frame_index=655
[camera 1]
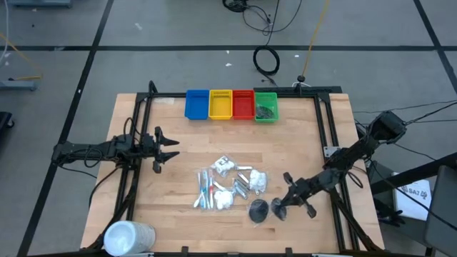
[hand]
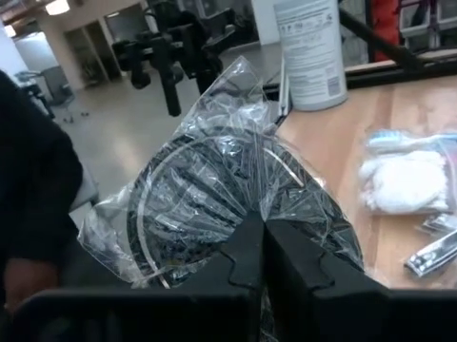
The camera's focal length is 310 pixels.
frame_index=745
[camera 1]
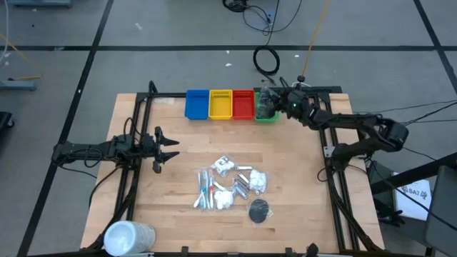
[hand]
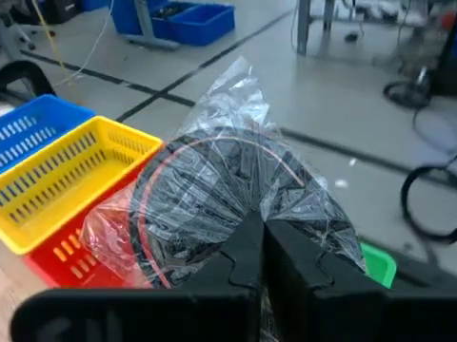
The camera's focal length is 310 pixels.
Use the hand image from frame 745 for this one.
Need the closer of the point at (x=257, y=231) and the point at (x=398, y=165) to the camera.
Going with the point at (x=257, y=231).

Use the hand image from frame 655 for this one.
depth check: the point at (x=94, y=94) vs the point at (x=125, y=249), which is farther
the point at (x=94, y=94)

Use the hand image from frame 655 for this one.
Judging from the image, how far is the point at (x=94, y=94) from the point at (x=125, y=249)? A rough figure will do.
Approximately 5.46 meters.

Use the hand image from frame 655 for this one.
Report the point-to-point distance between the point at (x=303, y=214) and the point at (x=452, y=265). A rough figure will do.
0.19 meters or so.

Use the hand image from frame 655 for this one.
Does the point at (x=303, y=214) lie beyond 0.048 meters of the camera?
Yes

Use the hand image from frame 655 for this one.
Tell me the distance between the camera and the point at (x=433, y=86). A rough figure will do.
I'd estimate 0.52 meters.

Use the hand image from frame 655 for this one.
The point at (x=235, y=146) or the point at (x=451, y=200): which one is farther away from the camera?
That's the point at (x=451, y=200).

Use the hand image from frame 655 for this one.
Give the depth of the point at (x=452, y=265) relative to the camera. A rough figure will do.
The depth is 0.22 meters.

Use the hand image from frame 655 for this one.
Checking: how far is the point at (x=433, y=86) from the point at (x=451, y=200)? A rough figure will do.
Roughly 0.37 meters.

